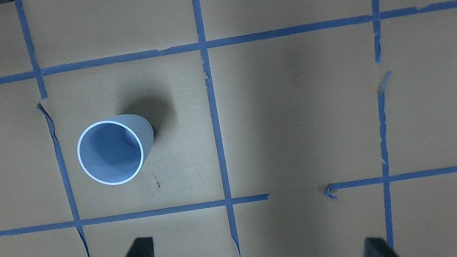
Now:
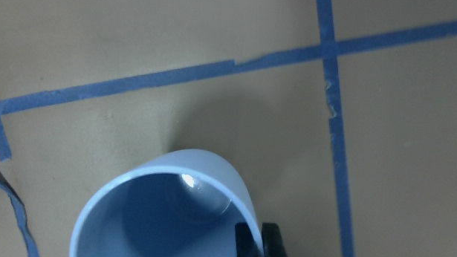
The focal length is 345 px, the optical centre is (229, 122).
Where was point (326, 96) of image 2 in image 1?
[203, 68]
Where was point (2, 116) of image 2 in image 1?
[43, 76]
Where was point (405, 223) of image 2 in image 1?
[247, 134]
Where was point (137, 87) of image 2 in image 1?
[110, 62]
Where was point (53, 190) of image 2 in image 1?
[68, 115]
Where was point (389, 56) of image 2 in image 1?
[232, 48]
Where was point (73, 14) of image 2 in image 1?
[79, 26]
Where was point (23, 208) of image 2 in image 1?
[53, 124]
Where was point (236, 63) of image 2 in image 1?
[158, 51]
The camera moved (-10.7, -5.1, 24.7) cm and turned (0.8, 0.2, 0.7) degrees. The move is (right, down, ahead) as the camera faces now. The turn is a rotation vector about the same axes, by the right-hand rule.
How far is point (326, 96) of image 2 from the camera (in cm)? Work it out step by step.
Match in image 1: (203, 68)
Lens distortion: small
With the camera's turn undone = (203, 68) rotated by (-0.8, -0.2, -0.7) degrees = (201, 73)
Parallax in x = 201 - 326 = -125 px
Pixels from centre = 201 - 229 = -28 px
Depth = (focal length · move right - pixels from centre · move ahead) / parallax = (345 · (-10.7) - (-28) · 24.7) / (-125) = (-3691.5 - (-691.6)) / (-125) = -2999.9 / (-125) = 24.0 cm
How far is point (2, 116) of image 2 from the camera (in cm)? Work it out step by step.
Match in image 1: (43, 76)
Lens distortion: small
With the camera's turn undone = (43, 76) rotated by (-0.8, -0.2, -0.7) degrees = (41, 83)
Parallax in x = 41 - 2 = 39 px
Pixels from centre = 41 - 229 = -188 px
Depth = (focal length · move right - pixels from centre · move ahead) / parallax = (345 · (-10.7) - (-188) · 24.7) / 39 = (-3691.5 - (-4643.6)) / 39 = 952.1 / 39 = 24.4 cm
